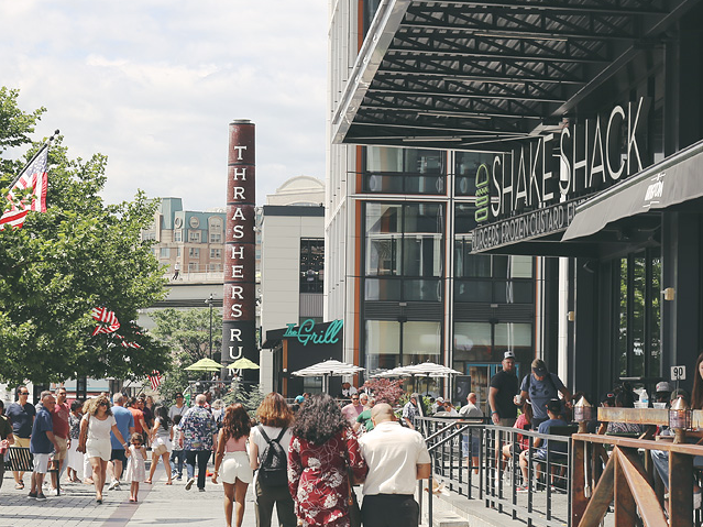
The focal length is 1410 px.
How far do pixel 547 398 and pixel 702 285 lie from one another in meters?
2.66

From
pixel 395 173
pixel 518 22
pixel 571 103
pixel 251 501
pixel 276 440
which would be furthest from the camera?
pixel 395 173

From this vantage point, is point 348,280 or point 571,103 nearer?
point 571,103

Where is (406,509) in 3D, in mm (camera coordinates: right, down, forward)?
(393, 1759, 10009)

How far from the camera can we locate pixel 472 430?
1725cm

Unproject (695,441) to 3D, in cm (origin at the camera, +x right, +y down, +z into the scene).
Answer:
(225, 116, 919)

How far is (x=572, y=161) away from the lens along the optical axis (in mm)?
18723

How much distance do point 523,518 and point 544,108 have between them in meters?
8.44

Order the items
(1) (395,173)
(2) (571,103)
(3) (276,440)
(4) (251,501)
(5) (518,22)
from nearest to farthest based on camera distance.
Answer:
(3) (276,440)
(5) (518,22)
(2) (571,103)
(4) (251,501)
(1) (395,173)

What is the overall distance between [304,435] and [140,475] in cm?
1393

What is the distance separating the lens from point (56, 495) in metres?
24.5

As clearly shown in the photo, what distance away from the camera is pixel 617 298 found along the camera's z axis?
65.3 ft

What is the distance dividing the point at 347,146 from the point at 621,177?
3923 cm

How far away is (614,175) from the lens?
1721 centimetres

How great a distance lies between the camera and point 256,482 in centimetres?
1282

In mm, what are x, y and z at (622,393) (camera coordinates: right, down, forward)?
(3394, 1629, 17676)

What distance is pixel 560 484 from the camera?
13712 mm

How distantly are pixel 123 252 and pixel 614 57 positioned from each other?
2780cm

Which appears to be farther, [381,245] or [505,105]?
[381,245]

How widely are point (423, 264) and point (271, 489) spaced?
40.0m

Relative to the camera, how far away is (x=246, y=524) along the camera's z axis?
19.2 meters

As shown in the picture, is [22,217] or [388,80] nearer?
[388,80]

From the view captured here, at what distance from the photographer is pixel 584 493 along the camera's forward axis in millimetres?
10951
